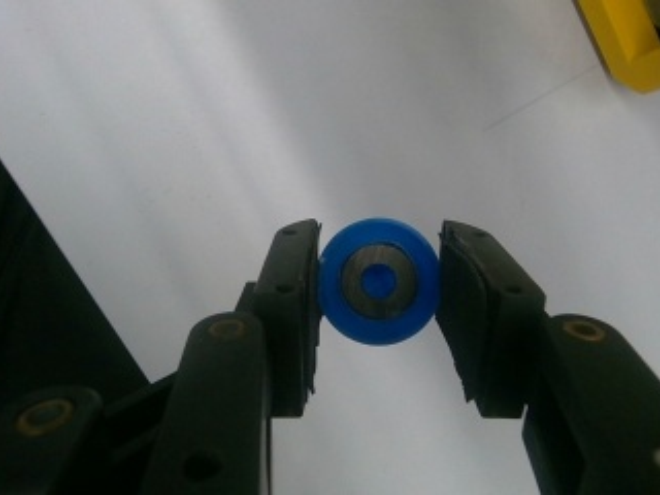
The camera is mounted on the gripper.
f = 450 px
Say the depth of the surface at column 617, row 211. 22.5 cm.
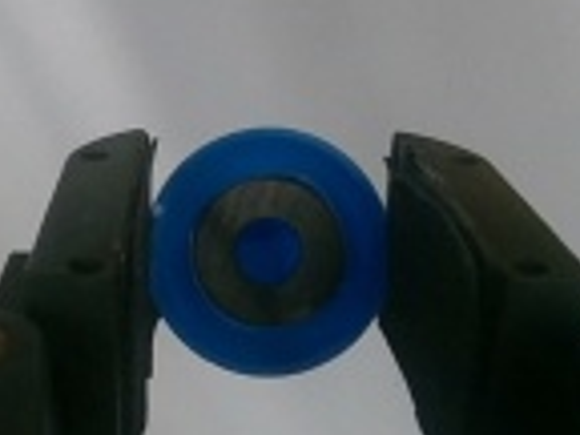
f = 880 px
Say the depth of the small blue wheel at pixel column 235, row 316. 8.9 cm.
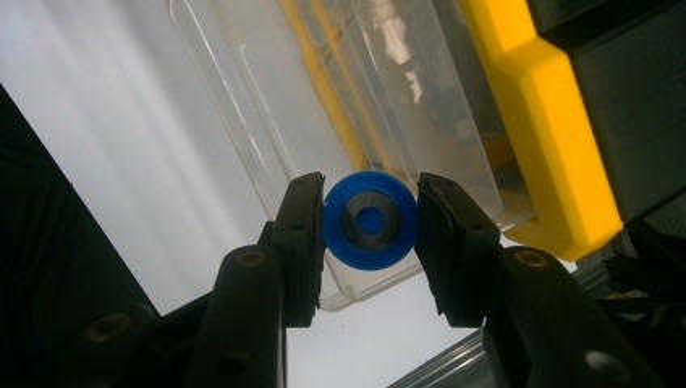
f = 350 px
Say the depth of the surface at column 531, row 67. 11.1 cm.
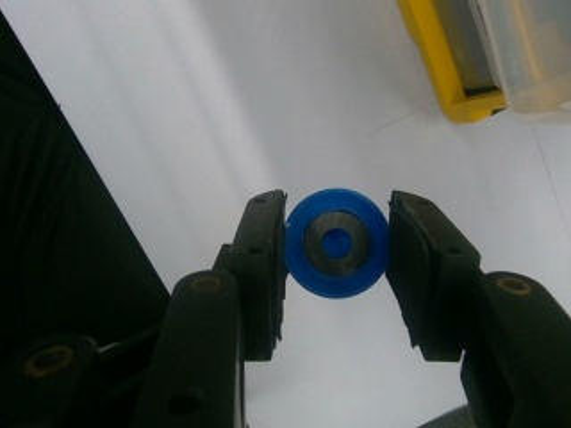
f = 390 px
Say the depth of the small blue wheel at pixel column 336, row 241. 8.9 cm.
